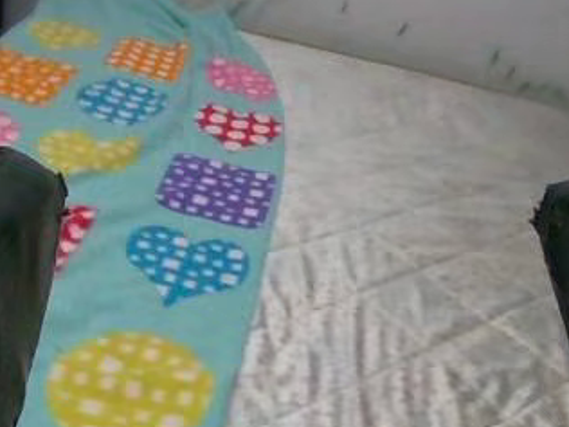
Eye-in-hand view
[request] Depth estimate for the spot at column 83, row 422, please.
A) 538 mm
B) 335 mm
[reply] A)
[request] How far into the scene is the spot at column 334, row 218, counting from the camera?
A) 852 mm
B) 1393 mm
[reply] A)
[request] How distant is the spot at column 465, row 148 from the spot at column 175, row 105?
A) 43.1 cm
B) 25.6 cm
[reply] A)
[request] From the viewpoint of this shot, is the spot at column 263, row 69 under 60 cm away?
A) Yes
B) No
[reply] B)
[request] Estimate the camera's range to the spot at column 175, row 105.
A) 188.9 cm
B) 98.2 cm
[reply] B)
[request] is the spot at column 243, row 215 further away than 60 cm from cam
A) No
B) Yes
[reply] B)
